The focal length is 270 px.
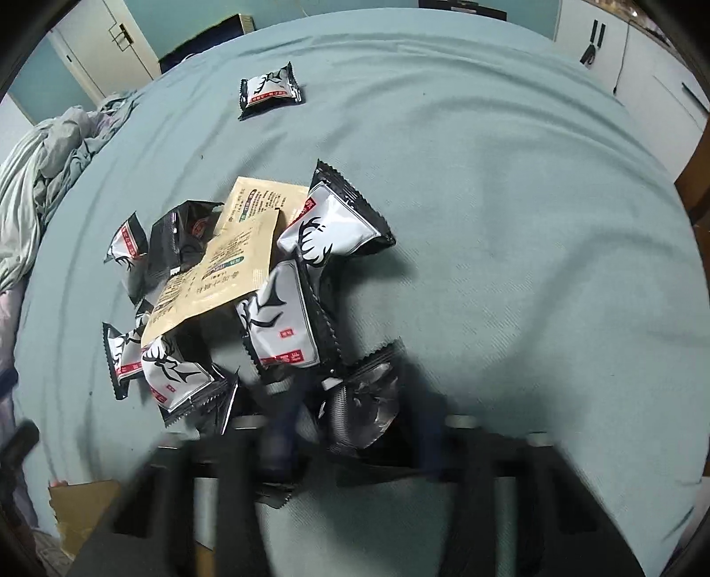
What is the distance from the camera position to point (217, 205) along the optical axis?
0.554 feet

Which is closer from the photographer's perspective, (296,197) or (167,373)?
(167,373)

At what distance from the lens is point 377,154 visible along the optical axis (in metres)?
0.168

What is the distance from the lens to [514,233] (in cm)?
13.5

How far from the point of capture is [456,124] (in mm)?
168

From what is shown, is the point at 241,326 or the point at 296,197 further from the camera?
the point at 296,197

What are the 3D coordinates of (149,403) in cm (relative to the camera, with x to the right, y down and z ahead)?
(-14.2, 7.1, 14.1)

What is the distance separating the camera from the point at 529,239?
13.2 centimetres

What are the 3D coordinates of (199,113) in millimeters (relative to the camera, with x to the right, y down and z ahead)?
(-197, -239, 245)

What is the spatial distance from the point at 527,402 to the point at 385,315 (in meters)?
0.086

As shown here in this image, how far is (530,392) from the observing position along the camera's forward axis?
0.109 metres

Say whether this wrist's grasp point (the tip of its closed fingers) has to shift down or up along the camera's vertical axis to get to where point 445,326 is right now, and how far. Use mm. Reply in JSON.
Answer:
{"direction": "up", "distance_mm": 25}

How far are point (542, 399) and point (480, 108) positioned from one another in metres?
0.225

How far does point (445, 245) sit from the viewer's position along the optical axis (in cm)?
14.0

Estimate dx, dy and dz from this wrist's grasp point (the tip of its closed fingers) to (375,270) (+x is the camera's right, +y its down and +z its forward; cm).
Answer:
(1.0, -5.3, 1.3)

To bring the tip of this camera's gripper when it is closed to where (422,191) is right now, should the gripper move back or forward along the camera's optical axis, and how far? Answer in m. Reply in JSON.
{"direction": "forward", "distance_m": 0.023}

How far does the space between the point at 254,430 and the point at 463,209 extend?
151mm

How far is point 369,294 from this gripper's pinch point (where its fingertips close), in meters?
0.042

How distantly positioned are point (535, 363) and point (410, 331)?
0.068 metres

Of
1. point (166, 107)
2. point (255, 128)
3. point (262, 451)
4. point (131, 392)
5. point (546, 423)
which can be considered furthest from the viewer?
point (166, 107)

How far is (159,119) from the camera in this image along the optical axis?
28.1 cm

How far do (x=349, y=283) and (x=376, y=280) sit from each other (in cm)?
1.4

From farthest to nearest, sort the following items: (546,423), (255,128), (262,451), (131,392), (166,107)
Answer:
1. (166,107)
2. (255,128)
3. (131,392)
4. (546,423)
5. (262,451)

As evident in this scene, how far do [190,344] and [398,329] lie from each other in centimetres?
11.1

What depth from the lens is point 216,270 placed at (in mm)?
129

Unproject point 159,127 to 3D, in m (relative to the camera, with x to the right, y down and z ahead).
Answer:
(-0.290, -0.259, 0.266)

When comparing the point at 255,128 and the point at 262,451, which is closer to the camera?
the point at 262,451
